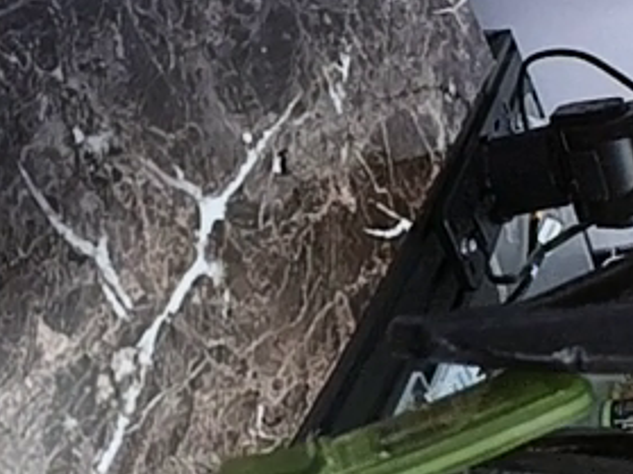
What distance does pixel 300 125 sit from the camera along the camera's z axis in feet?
1.34

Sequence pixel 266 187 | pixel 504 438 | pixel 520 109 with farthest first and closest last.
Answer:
pixel 520 109 → pixel 266 187 → pixel 504 438

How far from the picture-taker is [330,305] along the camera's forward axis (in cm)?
40.5

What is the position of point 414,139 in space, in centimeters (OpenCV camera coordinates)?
(6.5, -6.5, 51.6)

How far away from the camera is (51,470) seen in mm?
251

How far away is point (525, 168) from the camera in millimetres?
552

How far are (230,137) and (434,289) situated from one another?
205 mm

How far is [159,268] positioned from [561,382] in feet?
0.73

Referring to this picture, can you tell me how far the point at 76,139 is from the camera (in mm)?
282

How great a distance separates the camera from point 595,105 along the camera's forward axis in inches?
20.00

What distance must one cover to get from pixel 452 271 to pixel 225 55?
24.2 centimetres

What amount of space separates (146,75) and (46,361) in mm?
129

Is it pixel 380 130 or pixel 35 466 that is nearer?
pixel 35 466

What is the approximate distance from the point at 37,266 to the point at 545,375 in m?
0.20

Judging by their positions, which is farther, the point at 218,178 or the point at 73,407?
the point at 218,178

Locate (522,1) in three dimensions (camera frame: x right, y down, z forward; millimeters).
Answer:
(204, -226, 719)

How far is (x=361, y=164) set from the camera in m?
0.45

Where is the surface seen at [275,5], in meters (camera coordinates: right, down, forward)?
(-0.021, -0.124, 0.406)

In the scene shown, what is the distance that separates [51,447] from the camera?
252 millimetres

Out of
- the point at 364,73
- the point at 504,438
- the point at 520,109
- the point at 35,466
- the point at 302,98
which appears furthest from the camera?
the point at 520,109

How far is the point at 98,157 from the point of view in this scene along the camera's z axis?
0.29 metres

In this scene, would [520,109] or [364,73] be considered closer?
[364,73]

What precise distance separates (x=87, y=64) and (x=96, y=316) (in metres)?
0.10
